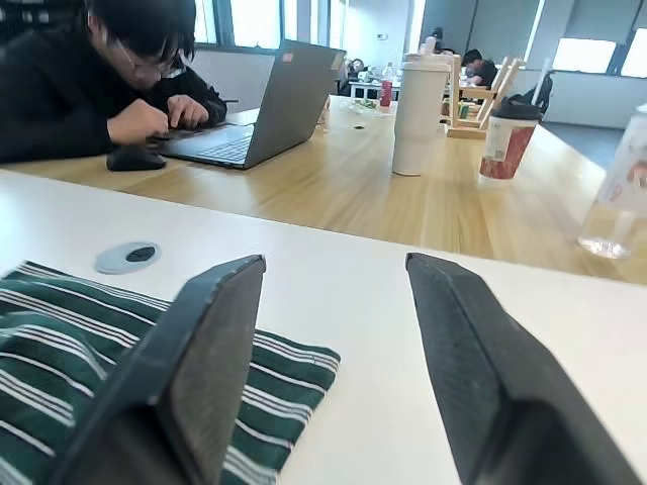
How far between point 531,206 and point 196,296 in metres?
0.557

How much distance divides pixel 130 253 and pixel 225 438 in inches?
12.97

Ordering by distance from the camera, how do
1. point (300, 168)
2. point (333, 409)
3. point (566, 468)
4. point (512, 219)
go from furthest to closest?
point (300, 168) → point (512, 219) → point (333, 409) → point (566, 468)

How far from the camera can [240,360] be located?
8.2 centimetres

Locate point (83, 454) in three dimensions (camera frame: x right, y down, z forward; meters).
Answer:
(-0.036, 0.029, 0.045)

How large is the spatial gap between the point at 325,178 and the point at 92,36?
0.670m

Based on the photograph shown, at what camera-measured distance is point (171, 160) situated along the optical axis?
647mm

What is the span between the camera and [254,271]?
0.304 feet

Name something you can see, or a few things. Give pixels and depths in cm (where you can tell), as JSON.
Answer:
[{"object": "round grey grommet", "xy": [127, 257], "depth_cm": 33.1}, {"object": "open laptop", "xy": [274, 100]}]

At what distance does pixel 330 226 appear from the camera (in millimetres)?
412

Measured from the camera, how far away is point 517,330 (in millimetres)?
60

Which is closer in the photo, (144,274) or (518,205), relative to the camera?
(144,274)

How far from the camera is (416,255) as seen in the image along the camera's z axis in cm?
9.8

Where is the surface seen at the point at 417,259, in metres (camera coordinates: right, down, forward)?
(0.028, 0.000, 0.096)

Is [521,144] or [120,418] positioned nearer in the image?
[120,418]

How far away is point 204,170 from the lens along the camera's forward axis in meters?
0.586

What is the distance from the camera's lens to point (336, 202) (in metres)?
0.477

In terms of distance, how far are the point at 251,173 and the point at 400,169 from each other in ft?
0.942
